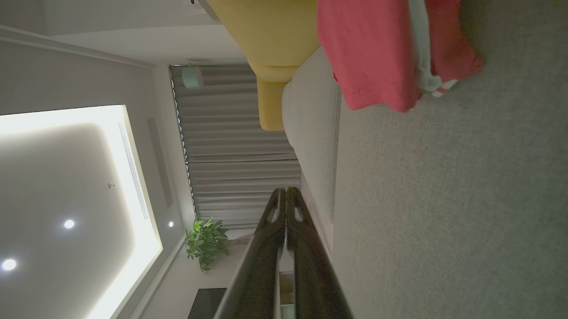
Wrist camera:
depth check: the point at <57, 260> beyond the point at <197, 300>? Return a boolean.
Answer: False
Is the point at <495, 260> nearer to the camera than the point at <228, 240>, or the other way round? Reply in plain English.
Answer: Between the point at <228, 240> and the point at <495, 260>, the one that comes first in depth is the point at <495, 260>.
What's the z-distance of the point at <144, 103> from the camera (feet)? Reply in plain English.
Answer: Relative to the camera, the point at <144, 103> sits at a depth of 10.2 ft.
